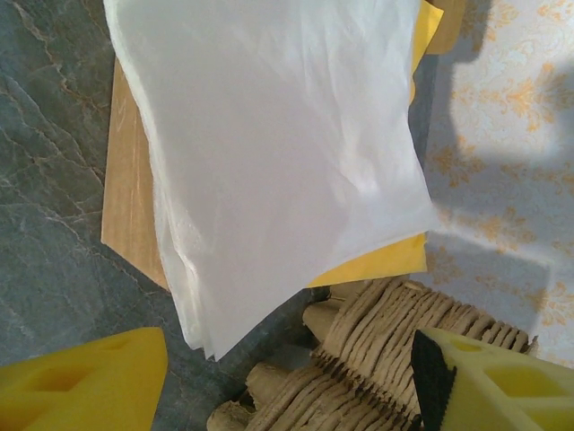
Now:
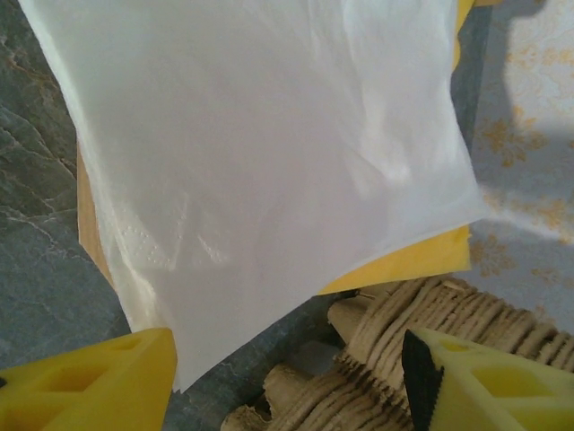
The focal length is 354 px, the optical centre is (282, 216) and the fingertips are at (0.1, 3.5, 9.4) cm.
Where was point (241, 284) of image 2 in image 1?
[254, 272]
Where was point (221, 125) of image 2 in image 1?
[242, 143]
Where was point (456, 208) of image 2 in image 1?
[414, 218]
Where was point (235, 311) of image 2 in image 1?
[249, 294]
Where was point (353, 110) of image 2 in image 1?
[335, 135]
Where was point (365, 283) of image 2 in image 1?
[342, 280]
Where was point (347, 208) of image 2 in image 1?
[329, 215]
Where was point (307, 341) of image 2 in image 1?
[283, 343]
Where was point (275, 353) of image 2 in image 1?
[257, 352]
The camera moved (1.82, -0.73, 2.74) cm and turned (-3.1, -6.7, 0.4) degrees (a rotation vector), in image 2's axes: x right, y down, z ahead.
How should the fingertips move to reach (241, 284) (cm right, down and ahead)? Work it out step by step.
In image 1: (254, 272)
Lens distortion: small
Without the rotation = (254, 272) rotated by (3.1, 6.7, -0.4) degrees = (296, 252)
Disparity in x = 296 − 241 = 55 px
Pixels from centre = 296 − 282 = 14 px
Depth = (focal length × move right − pixels from centre × move ahead) ÷ disparity = (354 × 1.82 − 14 × 2.74) ÷ 55 = (644.28 − 38.36) ÷ 55 = 605.92 ÷ 55 = 11.0 cm
Right of the camera = (x − centre x) × depth ÷ focal length = (241 − 282) × 11.0 ÷ 354 = -1.3 cm
Down from the camera = (y − centre y) × depth ÷ focal length = (284 − 216) × 11.0 ÷ 354 = 2.1 cm
Offset = (right, down, depth) − fingertips = (-1.3, 2.1, 11.0) − (0.1, 3.5, 9.4) = (-1.4, -1.4, 1.6) cm
Between the fingers? no
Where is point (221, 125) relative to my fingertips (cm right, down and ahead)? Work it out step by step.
In image 1: (242, 143)
Lens distortion: small
Without the rotation = (242, 143) rotated by (3.1, 6.7, -0.4) degrees = (283, 123)
Disparity in x = 283 − 221 = 62 px
Pixels from centre = 283 − 282 = 1 px
Depth = (focal length × move right − pixels from centre × move ahead) ÷ disparity = (354 × 1.82 − 1 × 2.74) ÷ 62 = (644.28 − 2.74) ÷ 62 = 641.54 ÷ 62 = 10.3 cm
Right of the camera = (x − centre x) × depth ÷ focal length = (221 − 282) × 10.3 ÷ 354 = -1.8 cm
Down from the camera = (y − centre y) × depth ÷ focal length = (125 − 216) × 10.3 ÷ 354 = -2.6 cm
Offset = (right, down, depth) − fingertips = (-1.8, -2.6, 10.3) − (0.1, 3.5, 9.4) = (-1.9, -6.1, 0.9) cm
Between the fingers? no
